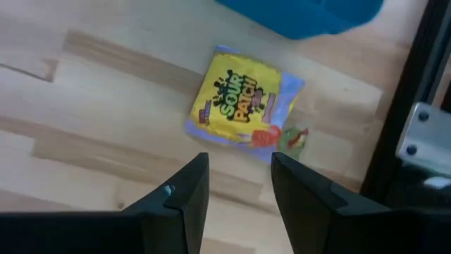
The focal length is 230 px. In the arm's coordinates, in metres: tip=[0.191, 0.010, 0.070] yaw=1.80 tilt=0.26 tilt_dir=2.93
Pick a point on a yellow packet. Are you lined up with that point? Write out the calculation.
Yellow packet: pixel (239, 106)
Going straight down, the gripper lands at: (228, 137)
Error right in the image ≈ 0.010 m
Error up in the image ≈ 0.024 m
Image right, in the arm's axes = (cos(yaw), sin(yaw)) = (cos(1.80), sin(1.80)) = (-0.227, 0.974)
Image up, in the arm's axes = (-sin(yaw), cos(yaw)) = (-0.974, -0.227)
Move = error right × image right + error up × image up = 0.010 × (-0.227, 0.974) + 0.024 × (-0.974, -0.227) = (-0.026, 0.004) m
New position = tip + move = (0.191, 0.010) + (-0.026, 0.004) = (0.165, 0.014) m
Length of the move = √((-0.026)² + 0.004²) = 0.026 m
Lined up (within 0.02 m)? 0.026 ≥ 0.02, so no
